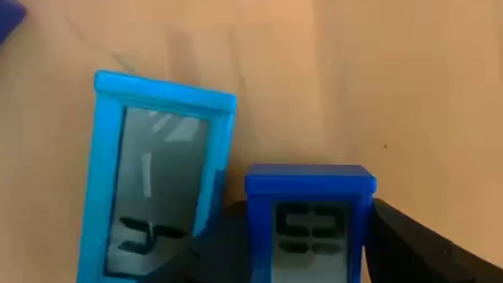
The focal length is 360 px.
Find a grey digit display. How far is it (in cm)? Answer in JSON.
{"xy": [164, 136], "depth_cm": 9.0}
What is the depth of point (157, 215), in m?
0.092
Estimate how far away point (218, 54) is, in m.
0.104
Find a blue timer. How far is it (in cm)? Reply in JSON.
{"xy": [309, 201], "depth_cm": 8.9}
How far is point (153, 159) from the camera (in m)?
0.090
